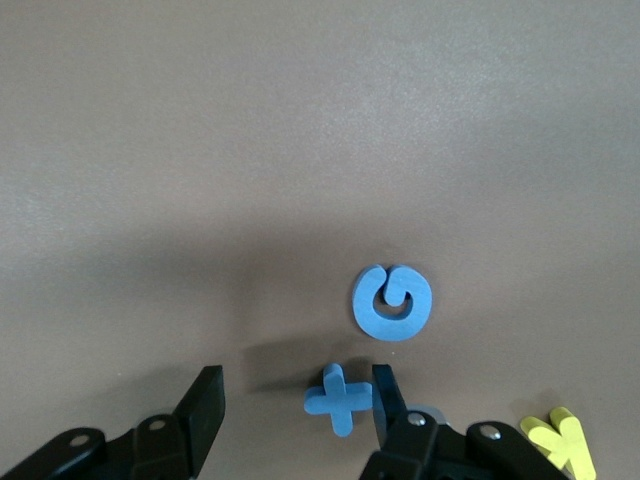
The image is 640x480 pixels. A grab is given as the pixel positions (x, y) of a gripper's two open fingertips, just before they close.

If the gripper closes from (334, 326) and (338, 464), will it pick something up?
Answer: No

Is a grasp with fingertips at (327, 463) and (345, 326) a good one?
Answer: No

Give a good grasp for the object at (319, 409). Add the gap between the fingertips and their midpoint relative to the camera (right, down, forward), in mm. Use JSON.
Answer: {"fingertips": [[293, 367], [380, 426]], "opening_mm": 47, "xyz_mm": [6, 67, 166]}

